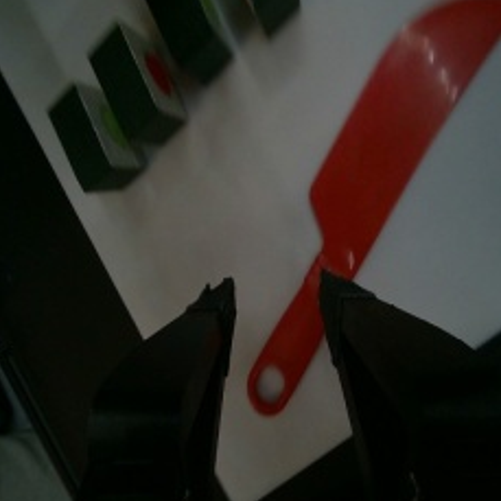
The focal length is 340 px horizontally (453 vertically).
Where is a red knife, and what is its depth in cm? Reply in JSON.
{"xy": [383, 125], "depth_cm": 17.0}
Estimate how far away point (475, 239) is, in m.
0.168
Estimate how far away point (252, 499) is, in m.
0.213
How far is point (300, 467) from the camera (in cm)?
20.4
